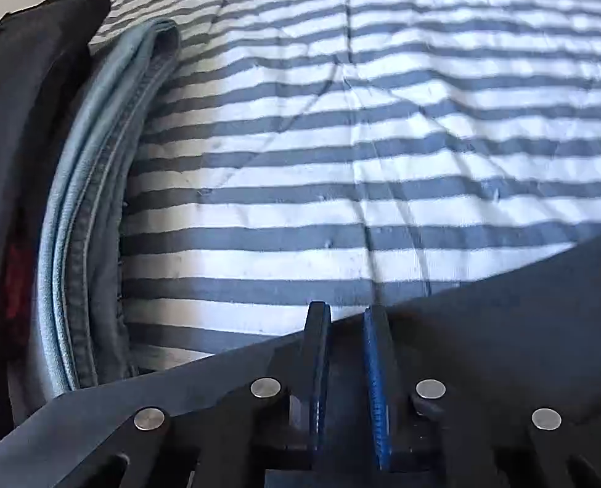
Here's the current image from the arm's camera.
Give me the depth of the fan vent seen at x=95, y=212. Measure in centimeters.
No fan vent in this image
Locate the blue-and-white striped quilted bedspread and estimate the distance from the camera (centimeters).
x=405, y=103, 16.9 centimeters
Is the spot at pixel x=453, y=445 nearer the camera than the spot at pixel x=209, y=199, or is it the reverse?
The spot at pixel x=453, y=445
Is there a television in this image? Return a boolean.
False
